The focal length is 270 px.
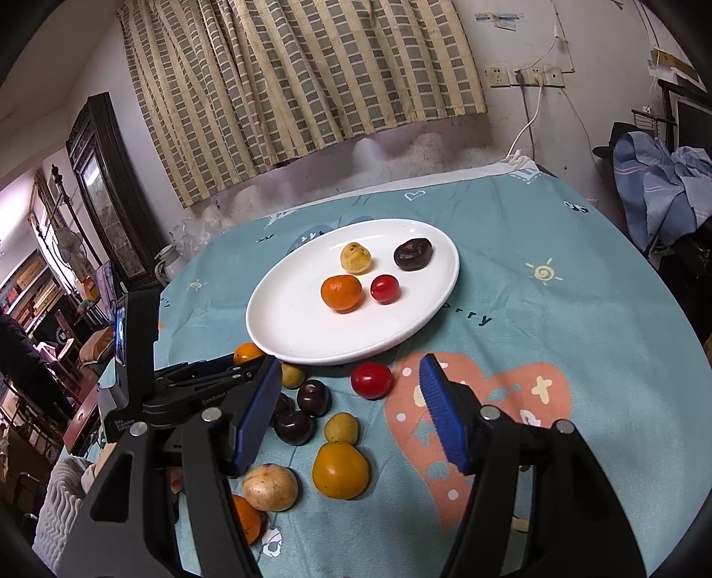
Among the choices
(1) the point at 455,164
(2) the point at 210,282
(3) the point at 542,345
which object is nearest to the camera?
(3) the point at 542,345

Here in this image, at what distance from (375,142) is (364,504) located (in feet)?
3.607

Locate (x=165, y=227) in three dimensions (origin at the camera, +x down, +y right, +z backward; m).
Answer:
(-0.400, -1.191, -1.409)

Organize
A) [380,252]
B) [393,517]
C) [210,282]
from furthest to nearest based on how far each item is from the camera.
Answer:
[210,282] → [380,252] → [393,517]

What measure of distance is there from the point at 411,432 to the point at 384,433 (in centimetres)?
2.1

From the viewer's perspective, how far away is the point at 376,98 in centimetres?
76.8

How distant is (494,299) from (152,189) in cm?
179.9

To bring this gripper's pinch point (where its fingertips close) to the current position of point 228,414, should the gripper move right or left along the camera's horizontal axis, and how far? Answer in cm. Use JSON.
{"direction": "left", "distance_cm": 4.2}

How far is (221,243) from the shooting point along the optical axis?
0.673 metres

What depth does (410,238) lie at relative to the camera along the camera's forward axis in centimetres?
35.8

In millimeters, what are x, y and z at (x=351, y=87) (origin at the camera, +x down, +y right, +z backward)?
(-699, -3, -752)

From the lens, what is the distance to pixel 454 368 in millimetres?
206

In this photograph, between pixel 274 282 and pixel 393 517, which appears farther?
pixel 274 282

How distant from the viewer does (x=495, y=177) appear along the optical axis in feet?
1.447

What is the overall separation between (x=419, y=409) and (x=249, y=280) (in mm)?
368

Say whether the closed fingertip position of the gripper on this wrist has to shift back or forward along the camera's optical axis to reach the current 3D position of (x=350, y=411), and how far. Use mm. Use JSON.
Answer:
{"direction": "forward", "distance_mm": 79}

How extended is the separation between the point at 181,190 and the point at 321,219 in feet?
3.586

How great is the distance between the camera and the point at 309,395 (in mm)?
211

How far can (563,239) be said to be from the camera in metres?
0.255

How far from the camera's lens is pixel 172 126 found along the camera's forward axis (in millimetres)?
930

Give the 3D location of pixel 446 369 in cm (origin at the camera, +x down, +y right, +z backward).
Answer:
(6.5, 7.7, -21.0)

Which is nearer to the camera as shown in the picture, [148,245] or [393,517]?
[393,517]

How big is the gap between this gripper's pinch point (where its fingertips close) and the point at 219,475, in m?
0.087

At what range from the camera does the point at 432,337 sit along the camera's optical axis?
24.0 cm

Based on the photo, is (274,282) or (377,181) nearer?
(274,282)

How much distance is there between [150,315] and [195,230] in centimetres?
120.7

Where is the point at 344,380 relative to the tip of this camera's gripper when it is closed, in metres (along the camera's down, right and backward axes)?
(0.045, -0.008, -0.107)
